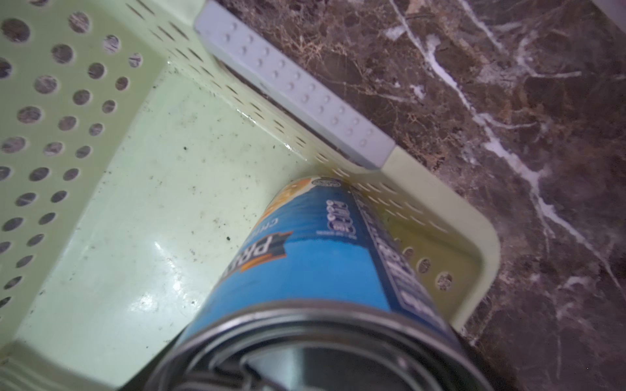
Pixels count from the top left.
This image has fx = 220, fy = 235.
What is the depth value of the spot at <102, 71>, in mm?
roughly 118 mm
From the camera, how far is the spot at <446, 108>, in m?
roughly 0.165 m
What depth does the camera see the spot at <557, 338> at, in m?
roughly 0.196 m
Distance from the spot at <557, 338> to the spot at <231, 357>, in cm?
roughly 29.3 cm
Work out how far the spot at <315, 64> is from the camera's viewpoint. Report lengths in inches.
roughly 6.1 in
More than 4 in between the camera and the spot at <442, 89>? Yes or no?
yes
